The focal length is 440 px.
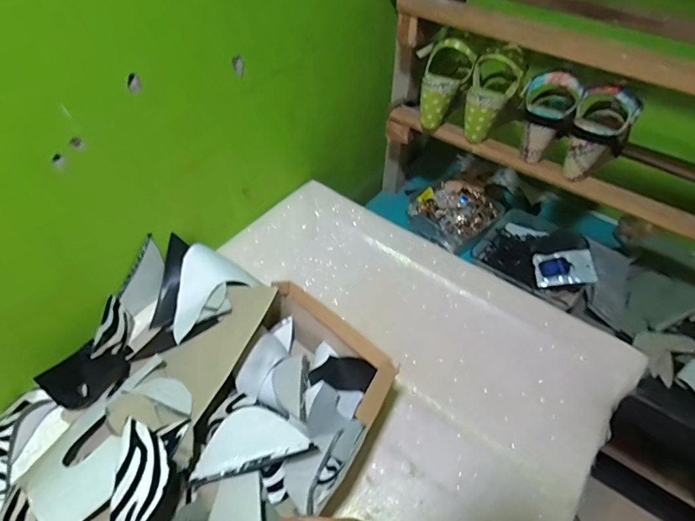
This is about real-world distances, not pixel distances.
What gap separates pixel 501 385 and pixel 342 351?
230mm

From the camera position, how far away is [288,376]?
20.82 inches

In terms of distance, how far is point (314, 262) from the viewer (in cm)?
72.3

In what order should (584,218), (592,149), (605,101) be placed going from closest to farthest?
(592,149), (605,101), (584,218)

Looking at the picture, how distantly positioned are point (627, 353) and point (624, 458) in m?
0.561

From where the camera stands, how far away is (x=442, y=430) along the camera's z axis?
1.833ft

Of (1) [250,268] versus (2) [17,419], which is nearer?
(2) [17,419]

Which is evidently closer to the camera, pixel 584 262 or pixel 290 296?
pixel 290 296

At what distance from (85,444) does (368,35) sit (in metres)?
0.724

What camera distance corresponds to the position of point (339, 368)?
55.9 centimetres

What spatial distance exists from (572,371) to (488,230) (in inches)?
13.96

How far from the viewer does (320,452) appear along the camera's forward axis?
507mm

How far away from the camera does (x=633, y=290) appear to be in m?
0.816

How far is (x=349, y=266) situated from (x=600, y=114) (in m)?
0.518

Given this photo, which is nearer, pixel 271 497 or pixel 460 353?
pixel 271 497

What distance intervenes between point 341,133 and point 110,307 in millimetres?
504

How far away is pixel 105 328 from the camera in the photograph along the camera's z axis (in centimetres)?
57.9

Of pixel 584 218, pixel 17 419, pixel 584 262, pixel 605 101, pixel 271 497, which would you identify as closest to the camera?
pixel 271 497

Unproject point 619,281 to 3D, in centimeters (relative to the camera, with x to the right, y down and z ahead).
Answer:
(49.9, 3.8, 81.4)

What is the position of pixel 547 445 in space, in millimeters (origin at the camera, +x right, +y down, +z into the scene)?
(246, 227, 545)

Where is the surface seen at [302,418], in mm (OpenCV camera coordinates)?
(-50, 176, 493)

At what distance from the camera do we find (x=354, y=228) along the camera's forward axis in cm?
76.5

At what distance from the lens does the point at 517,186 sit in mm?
1049
